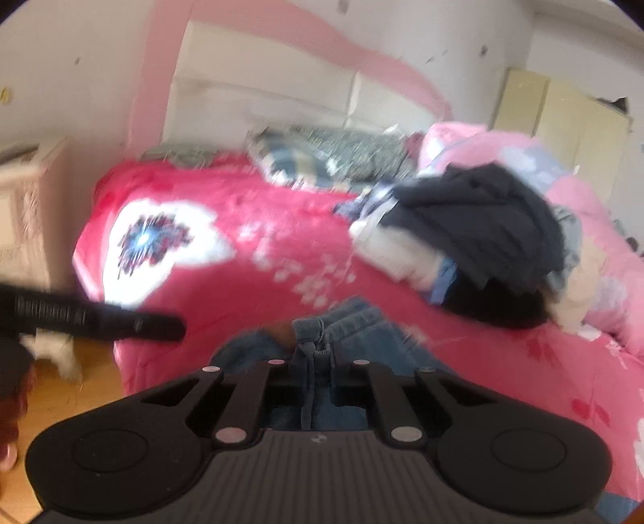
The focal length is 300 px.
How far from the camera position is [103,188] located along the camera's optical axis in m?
0.507

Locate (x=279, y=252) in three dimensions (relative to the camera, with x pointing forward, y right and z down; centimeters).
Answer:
(41.0, -5.4, -3.3)

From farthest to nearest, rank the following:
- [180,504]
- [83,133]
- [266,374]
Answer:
[83,133], [266,374], [180,504]

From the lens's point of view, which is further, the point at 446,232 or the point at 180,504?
the point at 446,232

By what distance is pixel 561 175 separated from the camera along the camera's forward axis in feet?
2.060

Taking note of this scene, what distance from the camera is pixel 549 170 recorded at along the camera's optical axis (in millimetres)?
634

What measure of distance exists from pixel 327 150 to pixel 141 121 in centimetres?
55.1

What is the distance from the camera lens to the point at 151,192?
0.460 metres

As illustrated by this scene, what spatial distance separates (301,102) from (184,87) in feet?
1.306

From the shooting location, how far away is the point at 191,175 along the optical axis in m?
0.570

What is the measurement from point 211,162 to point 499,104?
226.0 cm

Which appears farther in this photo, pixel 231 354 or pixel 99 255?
pixel 99 255

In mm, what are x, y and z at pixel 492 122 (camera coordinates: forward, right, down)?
(1824, 1347, -1192)

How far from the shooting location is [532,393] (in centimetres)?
29.7

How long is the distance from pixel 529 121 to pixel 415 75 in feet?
3.843

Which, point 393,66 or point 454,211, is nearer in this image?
point 454,211

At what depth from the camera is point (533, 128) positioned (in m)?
1.566

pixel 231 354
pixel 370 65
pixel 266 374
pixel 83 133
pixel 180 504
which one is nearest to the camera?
pixel 180 504

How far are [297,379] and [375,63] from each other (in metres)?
1.286

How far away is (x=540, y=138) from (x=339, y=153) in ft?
5.809

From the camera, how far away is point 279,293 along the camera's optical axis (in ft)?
1.061

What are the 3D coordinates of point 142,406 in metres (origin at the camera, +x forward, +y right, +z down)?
(0.061, -0.044, 0.032)

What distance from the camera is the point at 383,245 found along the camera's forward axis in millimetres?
437
